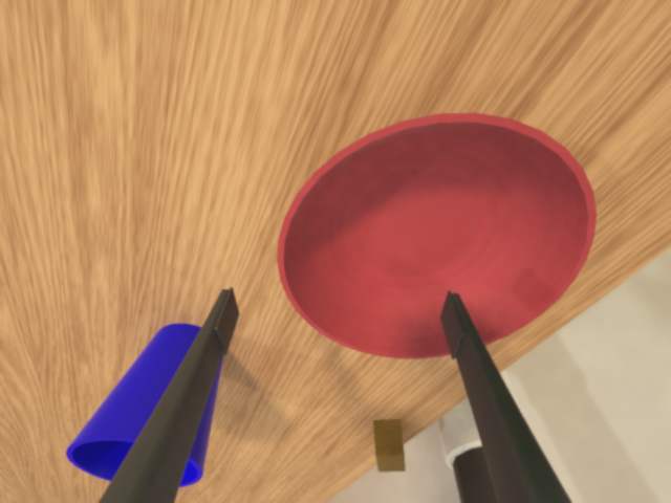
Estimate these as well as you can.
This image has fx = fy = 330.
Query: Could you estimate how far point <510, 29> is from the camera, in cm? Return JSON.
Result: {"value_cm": 12.8}
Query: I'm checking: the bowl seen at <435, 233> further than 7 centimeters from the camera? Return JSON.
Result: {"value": true}
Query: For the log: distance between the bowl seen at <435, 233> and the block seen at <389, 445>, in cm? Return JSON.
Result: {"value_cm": 22.6}
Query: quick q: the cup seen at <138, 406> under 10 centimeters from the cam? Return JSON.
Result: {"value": false}
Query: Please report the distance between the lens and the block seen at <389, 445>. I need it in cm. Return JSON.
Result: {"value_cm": 30.4}
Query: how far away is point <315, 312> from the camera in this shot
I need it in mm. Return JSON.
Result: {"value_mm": 180}
